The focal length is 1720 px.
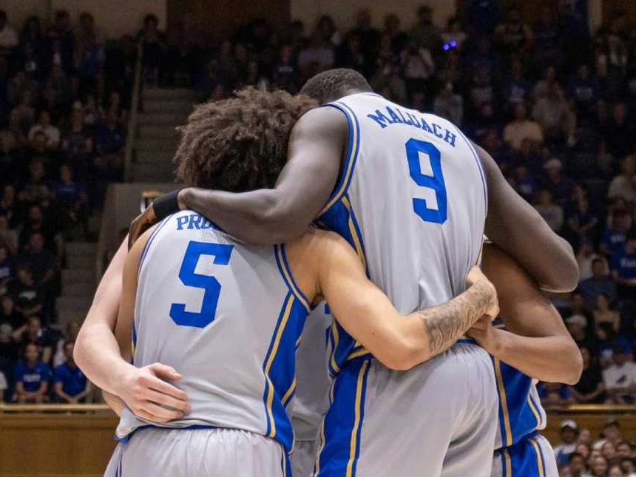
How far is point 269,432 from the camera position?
4.46m

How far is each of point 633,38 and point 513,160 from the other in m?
3.76

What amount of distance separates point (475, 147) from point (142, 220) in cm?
97

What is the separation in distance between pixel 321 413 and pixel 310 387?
81 mm

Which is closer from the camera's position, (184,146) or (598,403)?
(184,146)

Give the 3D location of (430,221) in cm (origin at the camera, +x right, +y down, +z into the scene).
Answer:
(30, -5, 459)

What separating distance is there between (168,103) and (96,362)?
1880 centimetres

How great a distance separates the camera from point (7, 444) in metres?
18.2

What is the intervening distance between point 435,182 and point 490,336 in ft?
1.49

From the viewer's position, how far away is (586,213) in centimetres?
2005

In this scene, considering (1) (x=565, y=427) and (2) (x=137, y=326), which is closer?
(2) (x=137, y=326)

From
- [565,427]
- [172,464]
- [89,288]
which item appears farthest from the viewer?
[89,288]

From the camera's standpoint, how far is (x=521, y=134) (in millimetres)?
21122

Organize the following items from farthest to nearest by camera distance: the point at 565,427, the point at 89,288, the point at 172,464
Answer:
1. the point at 89,288
2. the point at 565,427
3. the point at 172,464

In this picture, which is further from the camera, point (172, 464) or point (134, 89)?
point (134, 89)

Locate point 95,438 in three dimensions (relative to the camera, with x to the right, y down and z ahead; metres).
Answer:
(-2.35, 2.11, 18.11)

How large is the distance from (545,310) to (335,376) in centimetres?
70

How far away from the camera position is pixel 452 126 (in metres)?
4.94

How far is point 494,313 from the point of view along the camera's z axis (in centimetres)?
464

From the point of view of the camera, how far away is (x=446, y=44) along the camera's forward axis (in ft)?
76.3

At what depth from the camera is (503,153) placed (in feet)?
68.2

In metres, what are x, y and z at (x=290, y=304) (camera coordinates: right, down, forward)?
(-0.07, 0.17, 4.53)

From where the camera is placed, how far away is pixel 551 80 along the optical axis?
2188 centimetres
